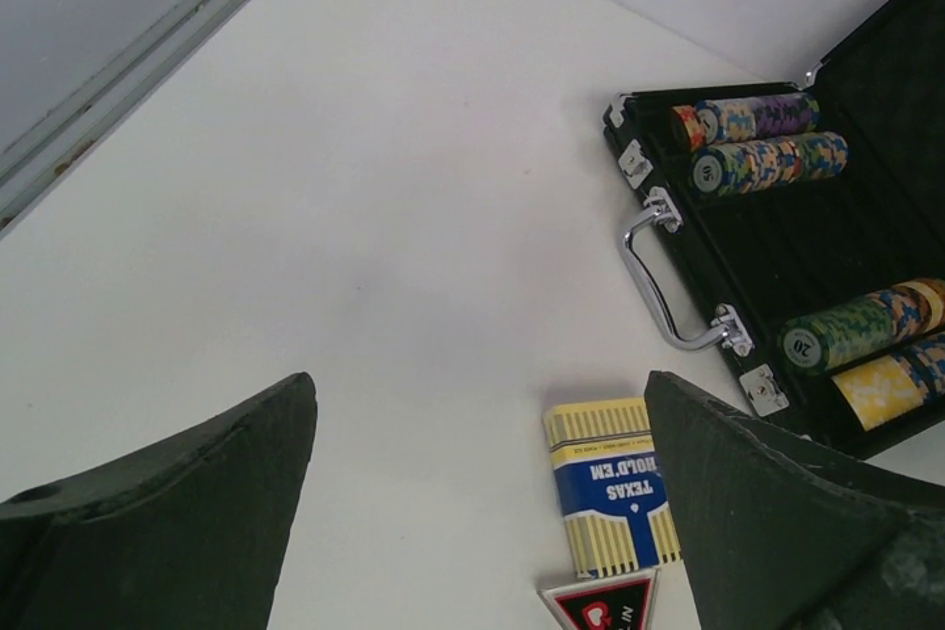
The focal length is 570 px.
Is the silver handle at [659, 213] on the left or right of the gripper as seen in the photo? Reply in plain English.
In this image, the silver handle at [659, 213] sits on the gripper's right.
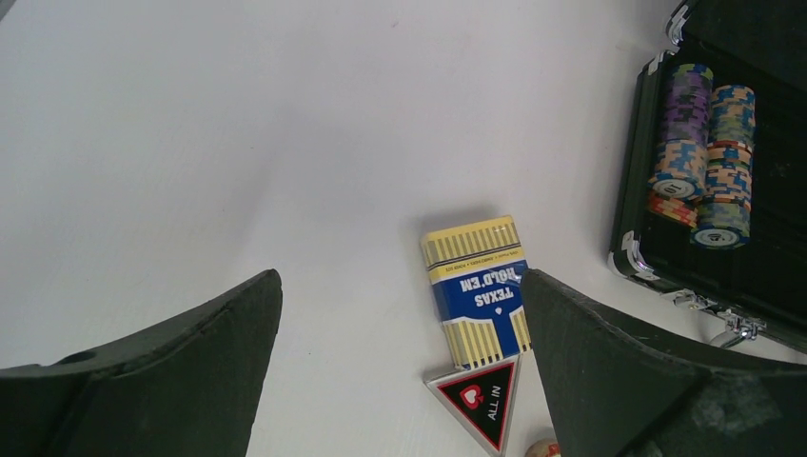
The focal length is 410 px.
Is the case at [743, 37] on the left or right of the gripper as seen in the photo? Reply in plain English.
In this image, the case at [743, 37] sits on the gripper's right.
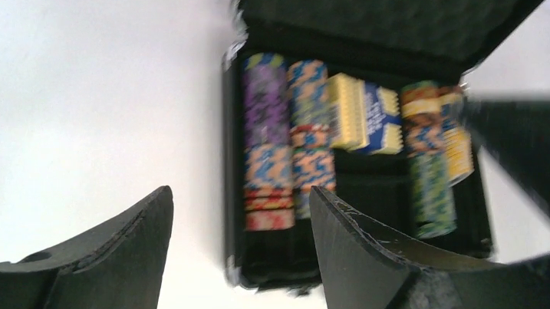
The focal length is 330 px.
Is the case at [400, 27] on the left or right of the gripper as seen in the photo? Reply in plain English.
In this image, the case at [400, 27] sits on the gripper's right.
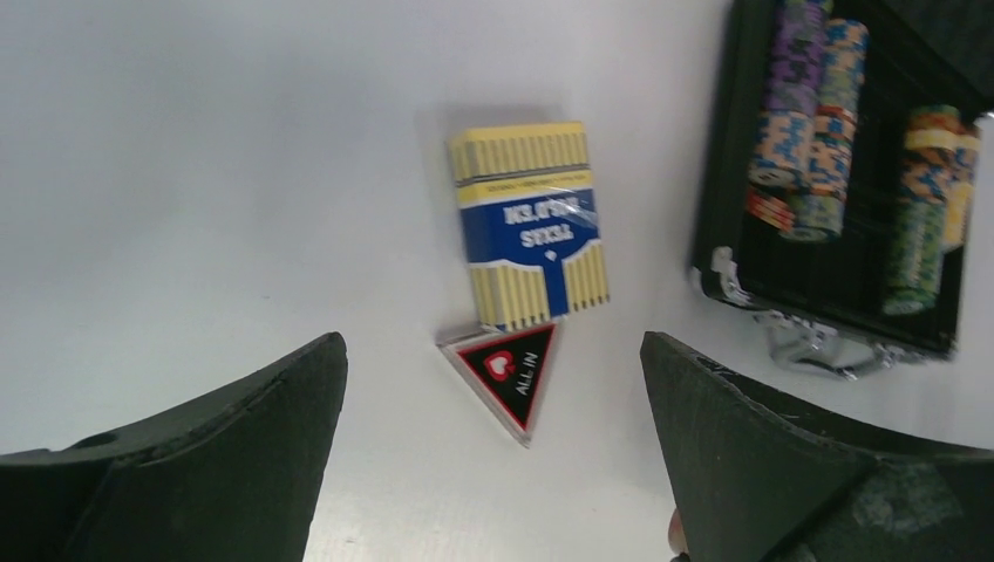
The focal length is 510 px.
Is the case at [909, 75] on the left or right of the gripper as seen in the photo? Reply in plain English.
In this image, the case at [909, 75] sits on the gripper's right.
